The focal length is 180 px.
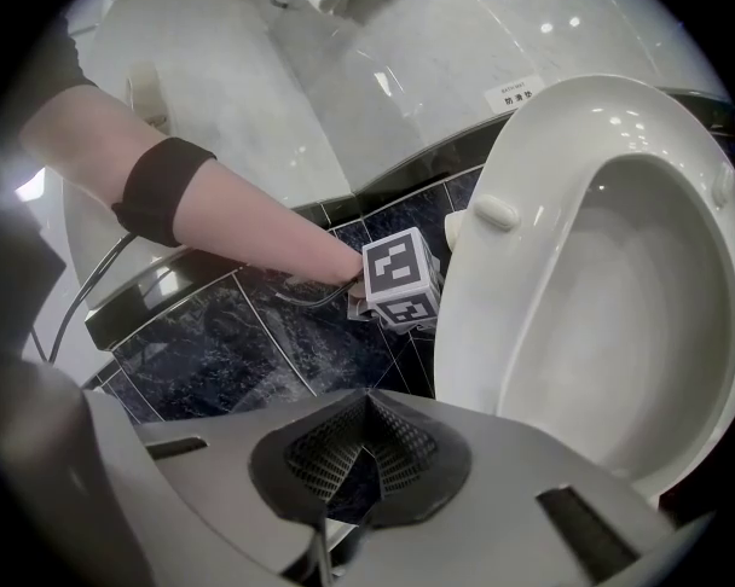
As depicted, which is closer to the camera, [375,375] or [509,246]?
[509,246]

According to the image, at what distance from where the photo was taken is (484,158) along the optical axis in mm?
236

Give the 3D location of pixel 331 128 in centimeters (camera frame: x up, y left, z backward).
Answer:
(41.5, 8.9, -36.2)

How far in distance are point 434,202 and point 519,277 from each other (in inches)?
11.43

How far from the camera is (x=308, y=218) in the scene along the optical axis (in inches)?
13.90

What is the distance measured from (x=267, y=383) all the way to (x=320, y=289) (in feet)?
0.683

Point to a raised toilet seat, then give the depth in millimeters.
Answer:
(492, 325), 120 millimeters

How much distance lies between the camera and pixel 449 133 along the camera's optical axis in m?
0.244

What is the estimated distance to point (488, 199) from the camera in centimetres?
11.1

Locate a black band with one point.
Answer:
(158, 190)

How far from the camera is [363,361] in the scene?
1.456 ft

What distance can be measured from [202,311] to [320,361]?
23.8 centimetres

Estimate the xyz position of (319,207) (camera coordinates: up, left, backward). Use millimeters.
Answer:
(189, 104, -370)

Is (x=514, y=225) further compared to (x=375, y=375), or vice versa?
(x=375, y=375)

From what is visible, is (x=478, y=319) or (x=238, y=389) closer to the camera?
(x=478, y=319)

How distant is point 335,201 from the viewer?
399 mm

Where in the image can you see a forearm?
[261,230]

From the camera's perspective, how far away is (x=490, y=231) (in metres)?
0.116

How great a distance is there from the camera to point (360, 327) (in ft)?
1.461

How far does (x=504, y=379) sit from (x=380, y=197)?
0.417 m
